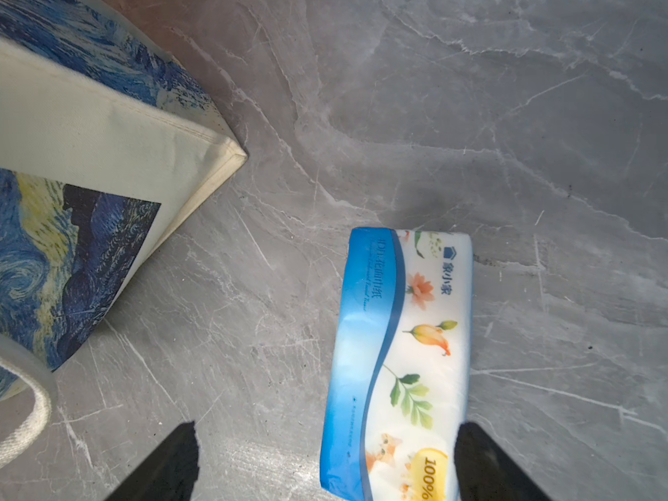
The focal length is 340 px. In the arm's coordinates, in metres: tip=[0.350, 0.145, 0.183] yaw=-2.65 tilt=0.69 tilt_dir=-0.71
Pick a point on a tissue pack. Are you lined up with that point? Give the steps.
Tissue pack: pixel (395, 414)
Going straight down, the gripper lands at: (374, 387)
Offset right in the picture ≈ 0.010 m
Offset up in the picture ≈ -0.011 m
Picture right, in the arm's axes = (cos(yaw), sin(yaw)) = (cos(-2.65), sin(-2.65)) = (-0.882, -0.472)
Picture up, in the arm's axes = (-sin(yaw), cos(yaw)) = (0.472, -0.882)
Move = offset right × picture right + offset up × picture up = 0.010 × (-0.882, -0.472) + (-0.011) × (0.472, -0.882) = (-0.014, 0.005) m
Target = tip + move = (0.350, 0.145) + (-0.014, 0.005) = (0.336, 0.150) m
Distance to move = √((-0.014)² + 0.005²) = 0.015 m
Lined up (within 0.02 m)? 0.015 < 0.02, so yes
